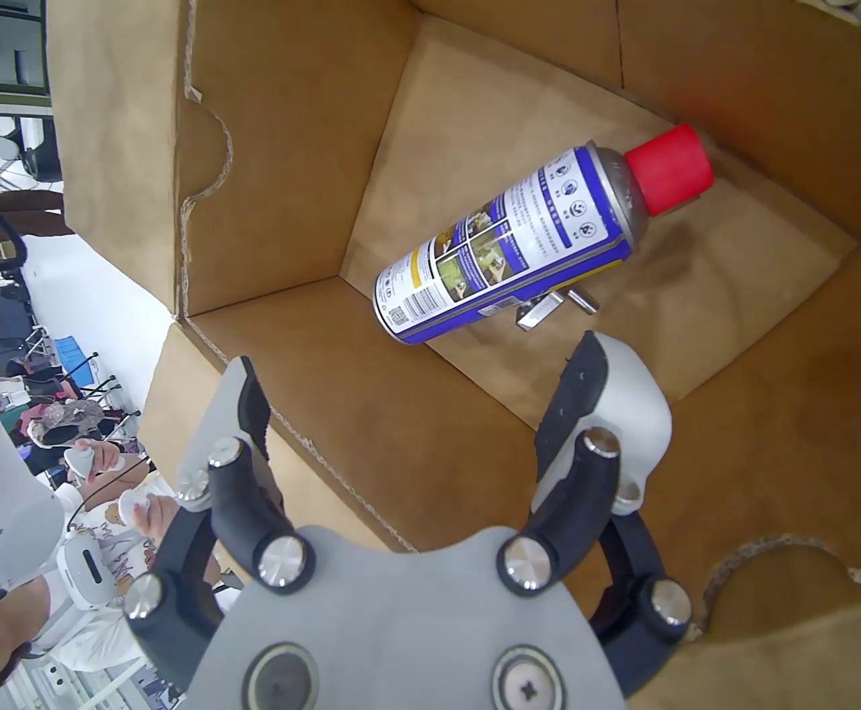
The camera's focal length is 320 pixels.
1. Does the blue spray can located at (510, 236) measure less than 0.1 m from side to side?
yes
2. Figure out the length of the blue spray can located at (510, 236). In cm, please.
I make the blue spray can located at (510, 236) about 19.6 cm.
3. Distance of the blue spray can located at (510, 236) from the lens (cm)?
That's 16.7 cm.
